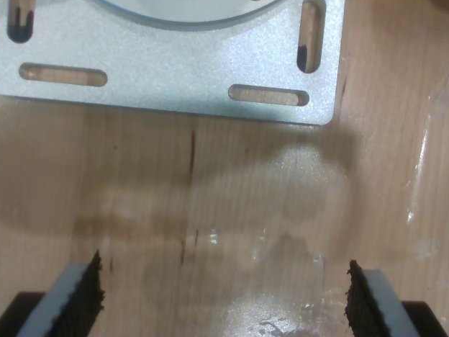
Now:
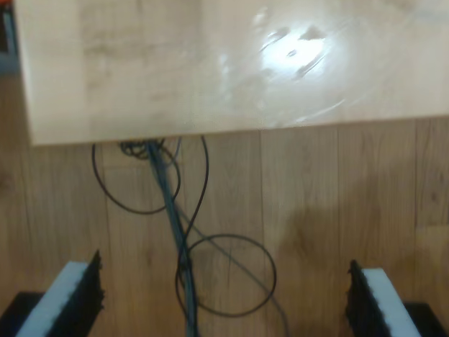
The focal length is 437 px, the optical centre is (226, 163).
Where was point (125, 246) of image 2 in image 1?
out of view
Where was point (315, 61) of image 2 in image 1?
out of view
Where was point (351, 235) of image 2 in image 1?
out of view
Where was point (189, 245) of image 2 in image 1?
out of view
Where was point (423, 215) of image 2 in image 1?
out of view
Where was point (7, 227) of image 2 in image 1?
out of view
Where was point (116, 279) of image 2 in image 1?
out of view
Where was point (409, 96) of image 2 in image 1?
out of view
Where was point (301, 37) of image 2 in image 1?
out of view
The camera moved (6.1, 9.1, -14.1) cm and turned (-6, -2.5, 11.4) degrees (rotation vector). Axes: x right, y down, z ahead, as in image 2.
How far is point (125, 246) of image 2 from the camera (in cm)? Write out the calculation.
Match in image 1: out of view, so can't triangulate
Depth by eye ≈ 69.3 cm
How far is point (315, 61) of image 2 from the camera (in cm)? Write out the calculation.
Match in image 1: out of view, so can't triangulate
Depth by eye ≈ 33.1 cm
